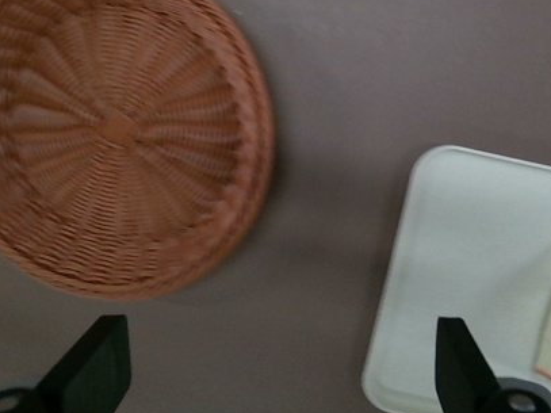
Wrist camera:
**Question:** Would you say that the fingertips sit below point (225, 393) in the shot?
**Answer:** No

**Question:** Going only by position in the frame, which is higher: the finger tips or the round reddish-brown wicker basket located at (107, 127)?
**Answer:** The round reddish-brown wicker basket located at (107, 127)

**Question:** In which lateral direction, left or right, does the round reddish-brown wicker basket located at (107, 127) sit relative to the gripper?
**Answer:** left

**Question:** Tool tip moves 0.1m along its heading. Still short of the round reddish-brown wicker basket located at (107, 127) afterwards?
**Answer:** Yes

